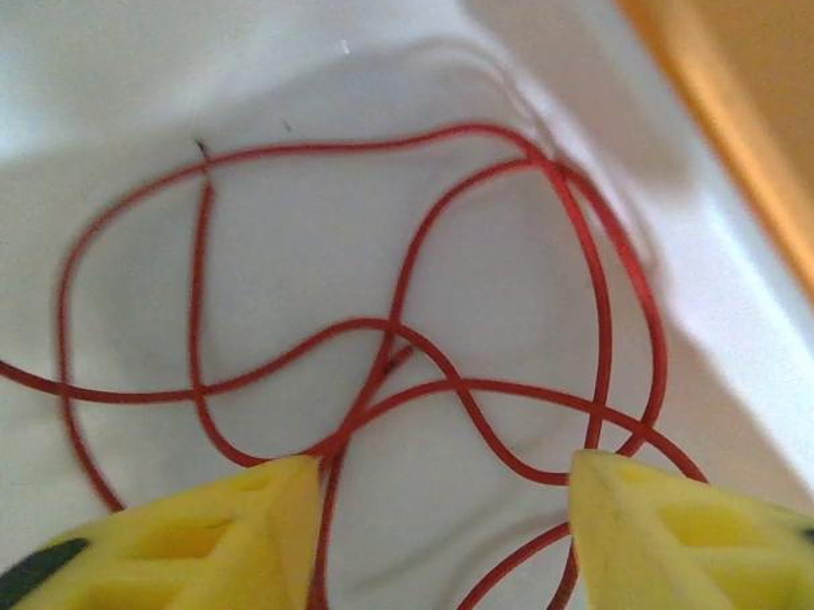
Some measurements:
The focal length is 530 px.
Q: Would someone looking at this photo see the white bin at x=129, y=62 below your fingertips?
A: No.
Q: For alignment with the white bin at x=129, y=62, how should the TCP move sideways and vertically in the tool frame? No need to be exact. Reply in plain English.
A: 74 mm left and 66 mm up to line up with the white bin.
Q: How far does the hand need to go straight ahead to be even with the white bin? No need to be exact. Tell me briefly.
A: 64 mm.
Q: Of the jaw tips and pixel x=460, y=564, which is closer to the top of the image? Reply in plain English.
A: The jaw tips are closer to the top edge than pixel x=460, y=564.
